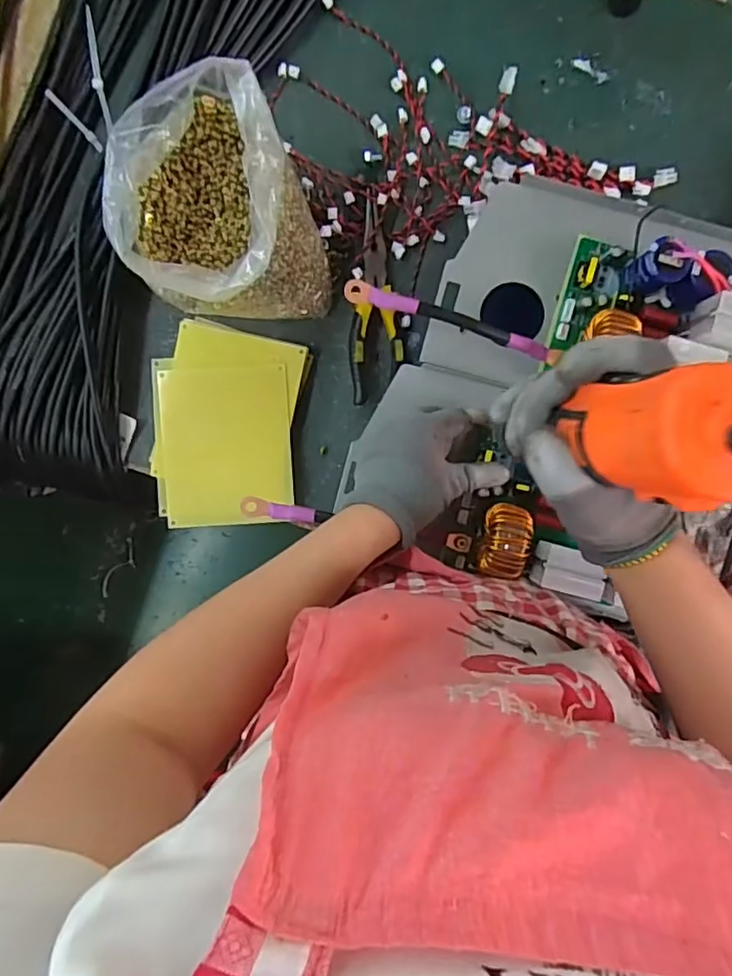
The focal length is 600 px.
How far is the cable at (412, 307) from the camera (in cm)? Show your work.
Opposite edges: (343, 288), (558, 359)
Actual size across the view ≈ 18.1 cm
Size in the image = √((558 − 343)² + (359 − 288)²) = 226 px
Distance from the camera = focal length × actual size ÷ size in the image = 600 × 18.1 ÷ 226 = 48.1 cm
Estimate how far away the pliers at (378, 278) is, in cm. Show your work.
Opposite edges: (370, 197), (356, 402)
Actual size across the view ≈ 20.0 cm
Size in the image = √((370 − 356)² + (402 − 197)²) = 205 px
Distance from the camera = focal length × actual size ÷ size in the image = 600 × 20.0 ÷ 205 = 58.5 cm
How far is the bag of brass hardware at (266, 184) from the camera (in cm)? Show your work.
Opposite edges: (153, 87), (242, 295)
Actual size across the view ≈ 19.5 cm
Size in the image = √((242 − 153)² + (295 − 87)²) = 226 px
Distance from the camera = focal length × actual size ÷ size in the image = 600 × 19.5 ÷ 226 = 51.8 cm
